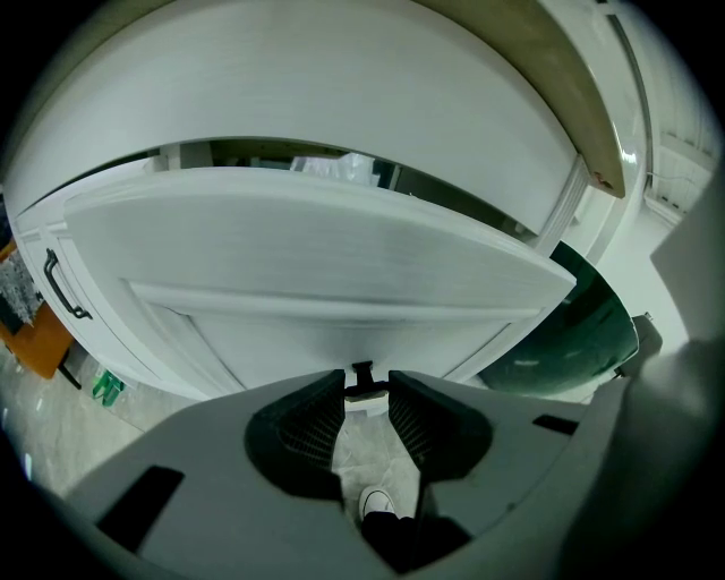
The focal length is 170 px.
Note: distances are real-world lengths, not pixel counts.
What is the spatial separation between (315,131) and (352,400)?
0.480ft

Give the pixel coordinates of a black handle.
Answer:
(59, 290)

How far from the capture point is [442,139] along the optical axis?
6.8 centimetres

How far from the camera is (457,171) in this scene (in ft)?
0.265

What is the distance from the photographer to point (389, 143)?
0.069m

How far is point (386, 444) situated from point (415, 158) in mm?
733

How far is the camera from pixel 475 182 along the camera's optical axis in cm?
8.6

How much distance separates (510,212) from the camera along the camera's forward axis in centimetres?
10.2

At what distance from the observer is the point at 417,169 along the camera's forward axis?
0.080m

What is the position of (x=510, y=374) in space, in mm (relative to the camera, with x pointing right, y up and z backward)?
(722, -422, -632)

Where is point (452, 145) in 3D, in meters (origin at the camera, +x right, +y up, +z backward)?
(0.049, 0.078, -0.070)

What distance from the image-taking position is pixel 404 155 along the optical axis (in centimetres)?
7.4

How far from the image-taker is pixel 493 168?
79mm
